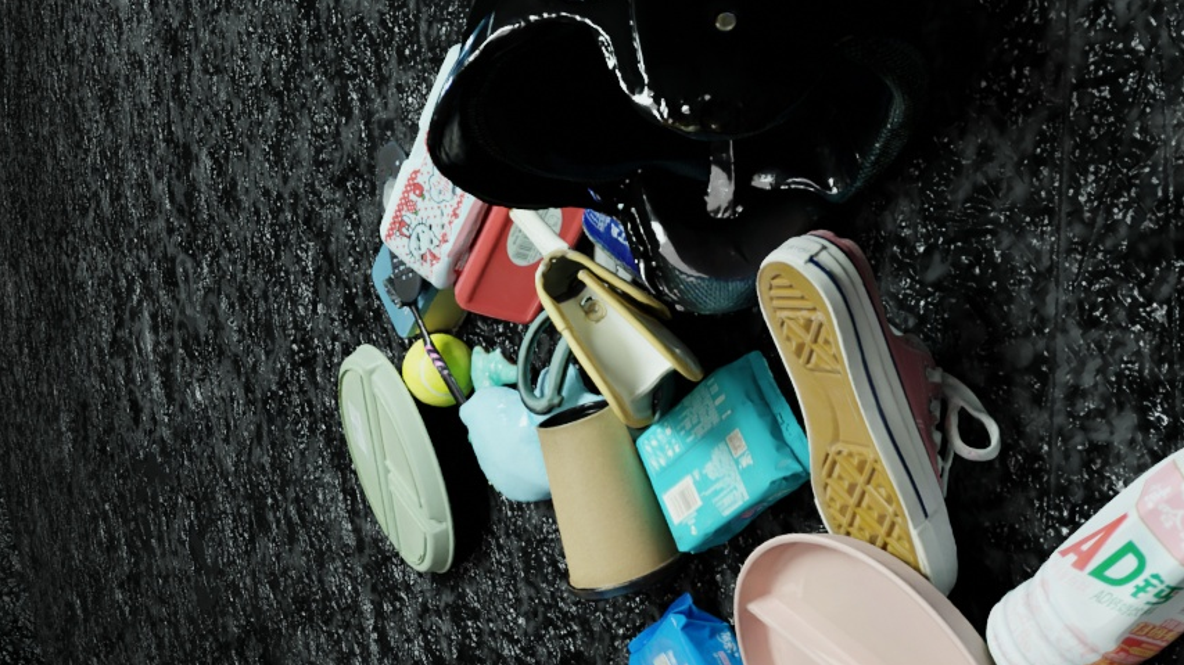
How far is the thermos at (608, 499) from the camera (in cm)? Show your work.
Edges: (562, 411), (633, 590)
Real size parallel to the image plane ≈ 14.0 cm
Size in pixels = √((633 − 562)² + (590 − 411)²) = 193 px
Focal length ≈ 1270 px
Depth = focal length × real size ÷ size in pixels = 1270 × 14.0 ÷ 193 = 92.1 cm
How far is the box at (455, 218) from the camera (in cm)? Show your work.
Edges: (452, 46), (522, 323)
Real size parallel to the image plane ≈ 22.0 cm
Size in pixels = √((522 − 452)² + (323 − 46)²) = 286 px
Depth = focal length × real size ÷ size in pixels = 1270 × 22.0 ÷ 286 = 97.7 cm
